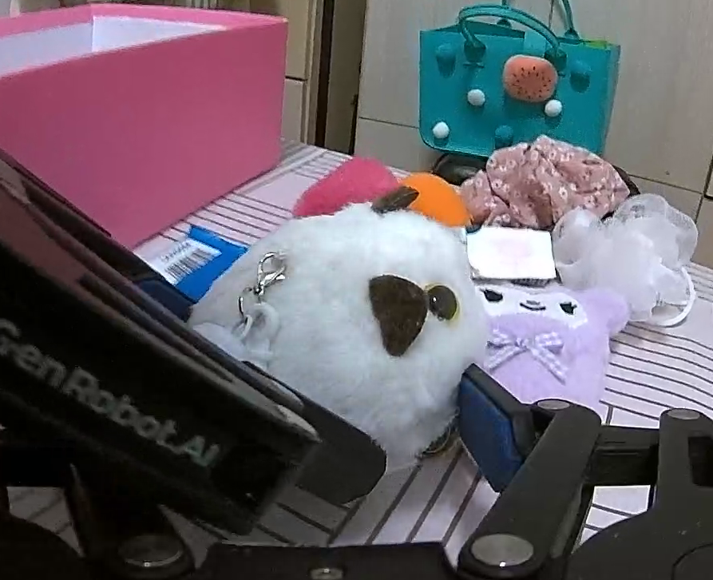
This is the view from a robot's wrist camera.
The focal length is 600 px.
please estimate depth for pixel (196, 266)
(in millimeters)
289
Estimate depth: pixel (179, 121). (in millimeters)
313
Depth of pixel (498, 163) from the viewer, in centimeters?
31
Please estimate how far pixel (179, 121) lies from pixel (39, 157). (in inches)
4
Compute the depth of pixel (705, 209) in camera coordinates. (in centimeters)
92
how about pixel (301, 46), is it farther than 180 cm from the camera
No
